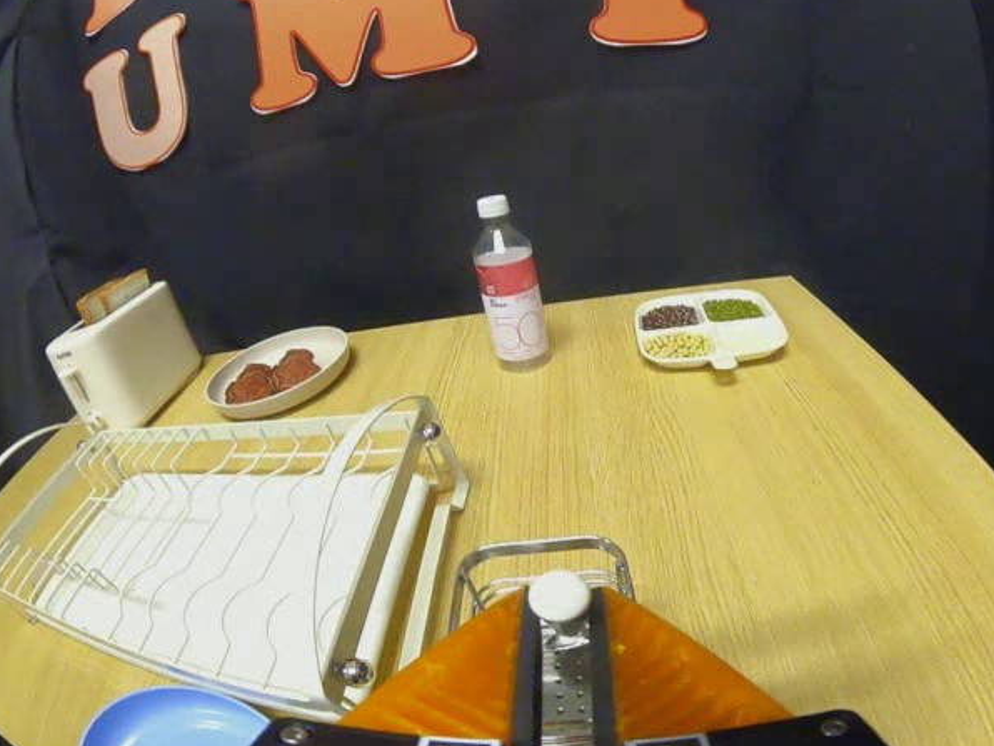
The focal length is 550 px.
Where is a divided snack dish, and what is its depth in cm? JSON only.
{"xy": [732, 339], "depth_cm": 50.6}
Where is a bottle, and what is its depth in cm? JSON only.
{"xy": [502, 256], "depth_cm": 48.9}
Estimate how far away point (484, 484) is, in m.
0.390
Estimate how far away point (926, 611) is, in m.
0.217
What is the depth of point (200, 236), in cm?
72.2
